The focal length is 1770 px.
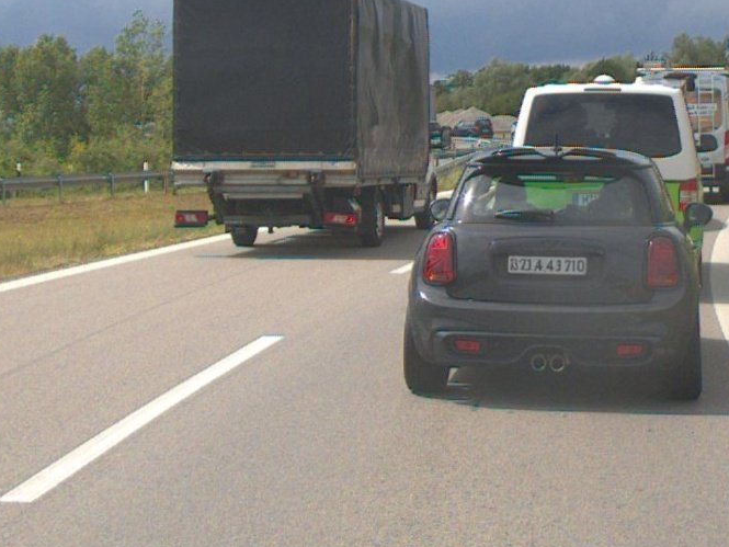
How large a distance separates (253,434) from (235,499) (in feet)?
5.32

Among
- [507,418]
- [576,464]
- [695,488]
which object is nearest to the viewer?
[695,488]

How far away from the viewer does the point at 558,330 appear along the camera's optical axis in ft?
32.3

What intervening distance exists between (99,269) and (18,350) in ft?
23.9

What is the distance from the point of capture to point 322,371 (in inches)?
449

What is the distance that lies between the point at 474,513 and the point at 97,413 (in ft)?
11.0

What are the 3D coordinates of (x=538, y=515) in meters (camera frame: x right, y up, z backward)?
(0.69, -0.91, -7.07)

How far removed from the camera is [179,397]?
34.2ft

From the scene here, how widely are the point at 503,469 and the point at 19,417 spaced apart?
2.96m

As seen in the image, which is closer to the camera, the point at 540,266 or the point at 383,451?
the point at 383,451

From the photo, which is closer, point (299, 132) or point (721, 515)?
point (721, 515)

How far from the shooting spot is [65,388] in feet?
35.3

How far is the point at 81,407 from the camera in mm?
10057

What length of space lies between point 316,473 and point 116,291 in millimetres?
9642

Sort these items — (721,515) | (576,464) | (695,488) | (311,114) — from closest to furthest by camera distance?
(721,515)
(695,488)
(576,464)
(311,114)

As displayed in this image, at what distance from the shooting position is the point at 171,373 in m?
11.4

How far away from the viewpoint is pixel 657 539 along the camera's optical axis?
6.83 m

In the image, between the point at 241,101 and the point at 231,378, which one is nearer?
the point at 231,378

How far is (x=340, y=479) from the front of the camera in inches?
312

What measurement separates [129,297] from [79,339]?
3.35 metres

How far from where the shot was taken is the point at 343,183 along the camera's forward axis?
68.7 ft

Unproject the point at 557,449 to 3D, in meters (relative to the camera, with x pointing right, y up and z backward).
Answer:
(0.94, -0.82, -8.65)

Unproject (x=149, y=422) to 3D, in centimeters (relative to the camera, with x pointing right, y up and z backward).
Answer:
(-114, -75, -951)
